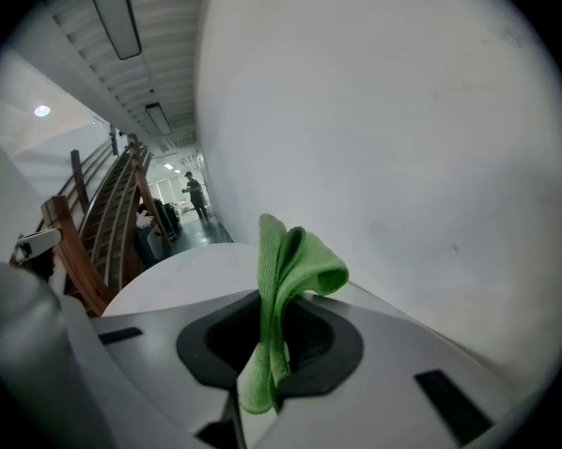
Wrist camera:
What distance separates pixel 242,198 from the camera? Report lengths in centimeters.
72.0 cm.
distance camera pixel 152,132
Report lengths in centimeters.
205.5 cm.
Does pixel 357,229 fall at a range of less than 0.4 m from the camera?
Yes.
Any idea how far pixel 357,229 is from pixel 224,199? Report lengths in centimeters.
140.5 cm.
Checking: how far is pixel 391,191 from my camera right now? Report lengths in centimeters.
13.2 cm.
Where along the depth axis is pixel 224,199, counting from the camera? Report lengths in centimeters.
138.4 cm.
